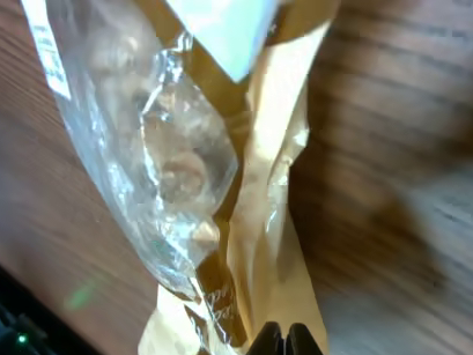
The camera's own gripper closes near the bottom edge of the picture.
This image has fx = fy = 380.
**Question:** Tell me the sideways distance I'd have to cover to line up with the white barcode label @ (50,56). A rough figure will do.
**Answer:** 8 cm left.

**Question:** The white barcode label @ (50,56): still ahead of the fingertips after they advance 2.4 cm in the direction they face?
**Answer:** Yes.

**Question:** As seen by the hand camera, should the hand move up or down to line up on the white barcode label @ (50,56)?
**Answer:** Up.

